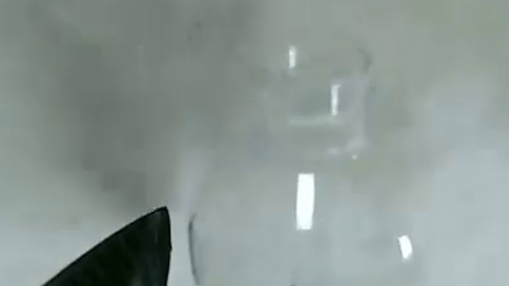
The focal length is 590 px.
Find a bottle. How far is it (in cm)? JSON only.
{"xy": [302, 254], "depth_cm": 14.0}
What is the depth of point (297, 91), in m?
0.121
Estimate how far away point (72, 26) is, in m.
0.108
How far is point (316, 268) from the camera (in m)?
0.143
